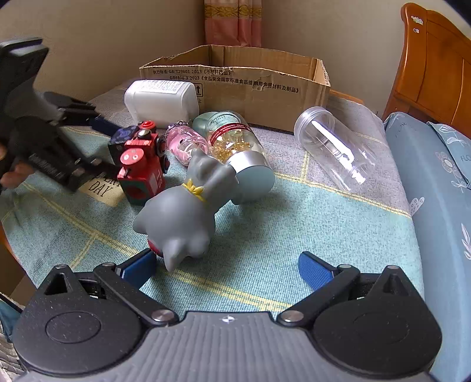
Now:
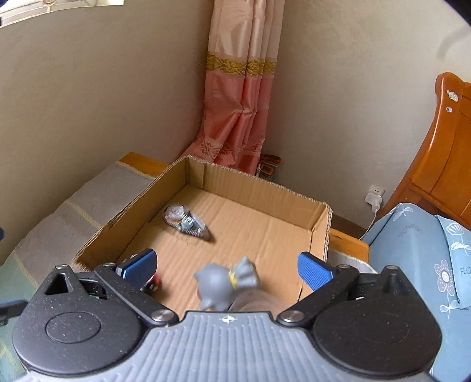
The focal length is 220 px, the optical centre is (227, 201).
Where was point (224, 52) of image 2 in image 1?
[219, 2]
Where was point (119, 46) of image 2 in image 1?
out of view
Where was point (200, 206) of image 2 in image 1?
hidden
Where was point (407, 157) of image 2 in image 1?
[390, 78]
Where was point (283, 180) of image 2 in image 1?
hidden
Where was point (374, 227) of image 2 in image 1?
hidden
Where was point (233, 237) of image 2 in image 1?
hidden
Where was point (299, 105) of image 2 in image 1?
[287, 45]
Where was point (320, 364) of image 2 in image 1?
on the gripper
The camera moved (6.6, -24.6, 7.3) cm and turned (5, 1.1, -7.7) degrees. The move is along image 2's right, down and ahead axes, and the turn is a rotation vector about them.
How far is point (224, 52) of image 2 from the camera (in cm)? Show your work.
In image 1: (219, 2)
Lens distortion: too large to triangulate
Depth ≈ 56.4 cm
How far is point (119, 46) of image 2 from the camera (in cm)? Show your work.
In image 1: out of view, so can't triangulate
Depth ≈ 35.3 cm
